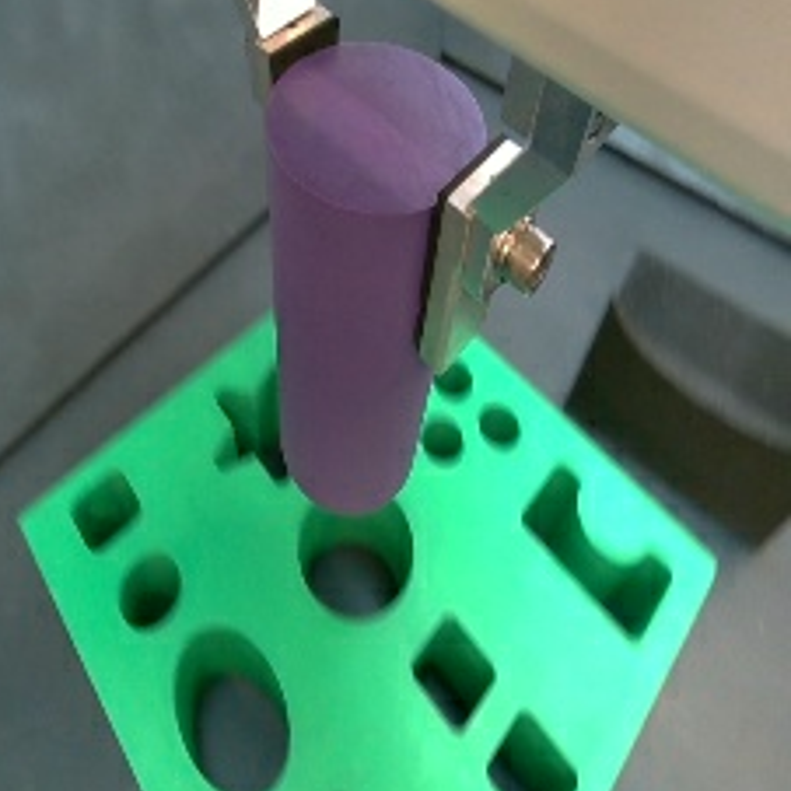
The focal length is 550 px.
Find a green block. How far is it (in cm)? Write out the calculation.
Position in the image: (533, 624)
Endpoints: (43, 567), (712, 567)
Apparent span = 712 − 43 = 669 px
Physical span ≈ 30.5 cm
Distance = focal length × physical span ÷ apparent span = 550 × 30.5 ÷ 669 = 25.1 cm
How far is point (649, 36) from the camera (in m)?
0.055
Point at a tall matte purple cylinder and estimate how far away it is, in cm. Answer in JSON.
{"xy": [362, 138], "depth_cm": 11.8}
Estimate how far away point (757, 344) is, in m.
0.352
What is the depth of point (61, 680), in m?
0.268
